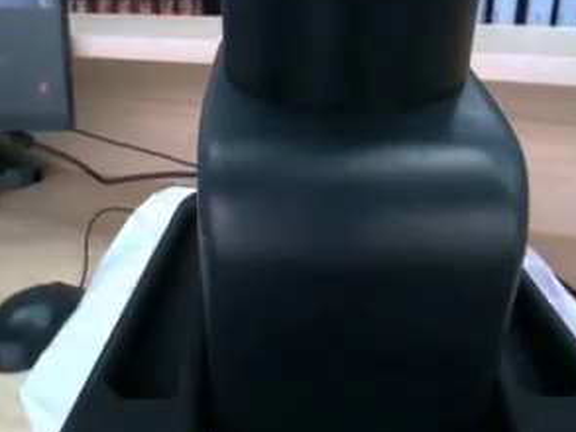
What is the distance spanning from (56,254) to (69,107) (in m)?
0.127

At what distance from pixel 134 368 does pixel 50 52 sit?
1.658ft

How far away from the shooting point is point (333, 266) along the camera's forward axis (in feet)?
0.221

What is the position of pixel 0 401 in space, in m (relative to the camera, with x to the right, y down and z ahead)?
(-0.177, 0.115, 0.392)

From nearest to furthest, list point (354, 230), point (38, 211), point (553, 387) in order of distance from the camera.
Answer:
point (354, 230) < point (553, 387) < point (38, 211)

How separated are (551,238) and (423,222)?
1.793 feet

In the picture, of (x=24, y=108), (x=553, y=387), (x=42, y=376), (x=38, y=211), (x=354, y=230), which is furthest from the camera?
(x=38, y=211)

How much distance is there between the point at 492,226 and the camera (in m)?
0.068

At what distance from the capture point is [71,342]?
0.275 meters

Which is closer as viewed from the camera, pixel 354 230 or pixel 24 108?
pixel 354 230

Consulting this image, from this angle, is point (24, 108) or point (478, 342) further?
point (24, 108)

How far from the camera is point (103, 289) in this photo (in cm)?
29.8

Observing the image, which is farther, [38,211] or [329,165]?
[38,211]

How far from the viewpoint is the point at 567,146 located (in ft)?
1.792

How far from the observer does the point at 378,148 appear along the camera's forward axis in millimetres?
69

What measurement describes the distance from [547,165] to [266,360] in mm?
537

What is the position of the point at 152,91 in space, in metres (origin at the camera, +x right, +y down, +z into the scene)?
(-0.136, -0.124, 0.647)

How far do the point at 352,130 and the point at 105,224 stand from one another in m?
0.565

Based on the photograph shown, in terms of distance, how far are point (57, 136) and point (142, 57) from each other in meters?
0.219

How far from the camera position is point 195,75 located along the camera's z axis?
2.050 ft

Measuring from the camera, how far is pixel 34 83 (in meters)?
0.540

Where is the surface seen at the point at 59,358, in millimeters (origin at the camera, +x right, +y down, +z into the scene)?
(-97, 61, 272)

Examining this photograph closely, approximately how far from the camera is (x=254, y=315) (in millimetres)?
72
